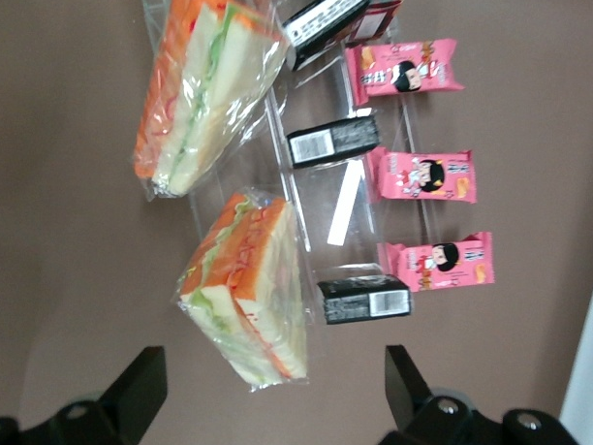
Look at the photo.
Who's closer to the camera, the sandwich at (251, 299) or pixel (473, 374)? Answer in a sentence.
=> The sandwich at (251, 299) is nearer the lens.
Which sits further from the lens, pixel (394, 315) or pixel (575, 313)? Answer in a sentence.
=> Pixel (575, 313) is the more distant one.
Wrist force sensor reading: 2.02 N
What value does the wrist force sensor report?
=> 2.02 N
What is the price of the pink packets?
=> The price of the pink packets cannot be determined from the photo.
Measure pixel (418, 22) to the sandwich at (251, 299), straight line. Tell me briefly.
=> ~16 inches
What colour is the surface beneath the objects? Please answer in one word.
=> Brown
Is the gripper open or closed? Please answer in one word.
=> Open
